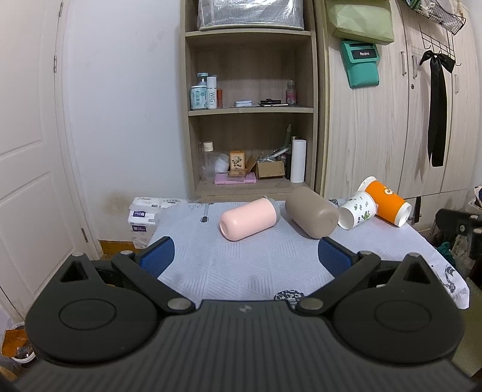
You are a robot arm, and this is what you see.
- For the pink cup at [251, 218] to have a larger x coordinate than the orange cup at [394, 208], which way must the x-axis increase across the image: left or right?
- left
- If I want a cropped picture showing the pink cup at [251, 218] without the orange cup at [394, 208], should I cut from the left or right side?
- right
